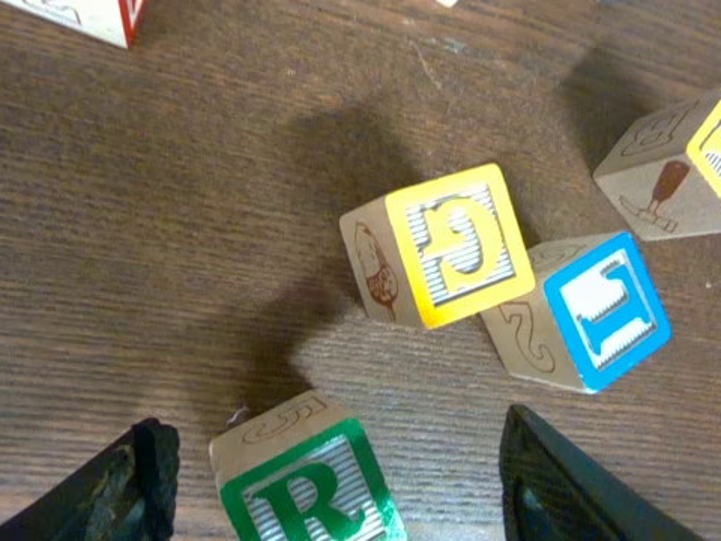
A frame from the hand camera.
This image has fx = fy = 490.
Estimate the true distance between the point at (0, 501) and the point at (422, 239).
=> 0.109 m
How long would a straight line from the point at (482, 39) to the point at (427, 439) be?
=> 0.120 m
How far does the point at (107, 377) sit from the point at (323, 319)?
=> 0.055 m
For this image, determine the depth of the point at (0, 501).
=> 0.101 m
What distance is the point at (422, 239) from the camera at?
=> 0.106 m
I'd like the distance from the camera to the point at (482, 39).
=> 0.152 m
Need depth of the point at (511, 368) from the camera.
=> 0.145 m
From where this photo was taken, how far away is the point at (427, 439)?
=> 0.138 m
